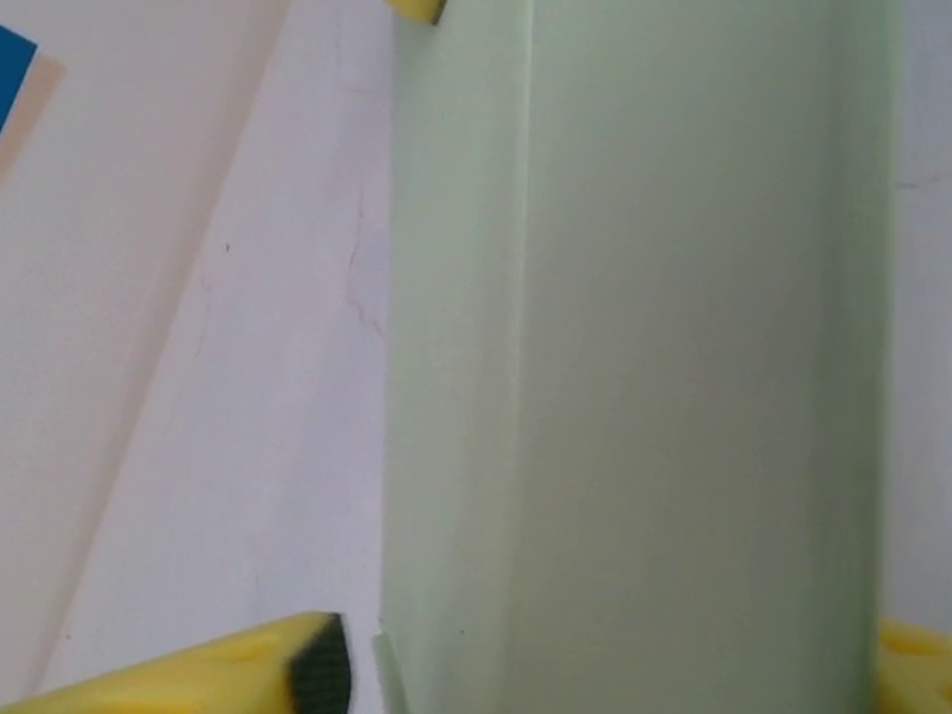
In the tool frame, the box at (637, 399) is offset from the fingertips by one centimetre to the right, four centimetres up and one centimetre back.
